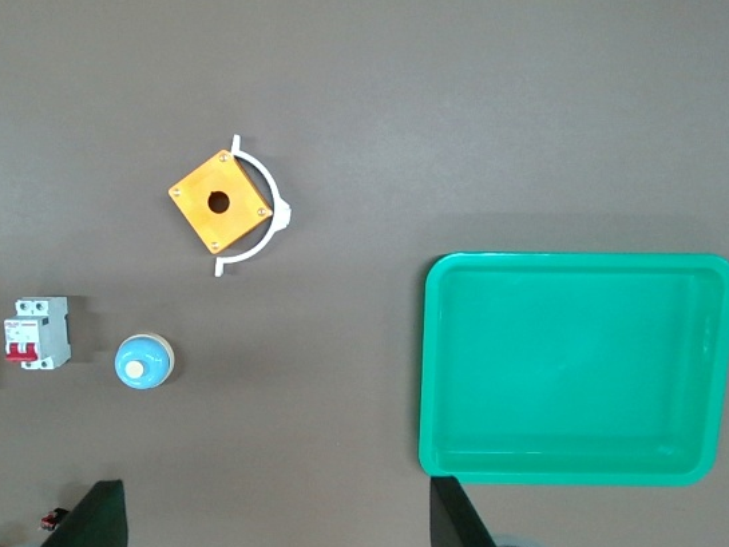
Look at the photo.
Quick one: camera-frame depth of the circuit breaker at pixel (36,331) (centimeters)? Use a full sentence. The estimated depth of the circuit breaker at pixel (36,331) from the camera is 53.5 cm.
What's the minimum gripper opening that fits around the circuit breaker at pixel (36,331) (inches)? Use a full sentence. In reality, the circuit breaker at pixel (36,331) is 2.5 in wide.
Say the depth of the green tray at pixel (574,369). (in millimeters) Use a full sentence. The estimated depth of the green tray at pixel (574,369) from the camera is 586 mm.
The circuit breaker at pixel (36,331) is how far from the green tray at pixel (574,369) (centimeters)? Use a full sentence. In the real scene, the green tray at pixel (574,369) and the circuit breaker at pixel (36,331) are separated by 58.9 cm, point to point.
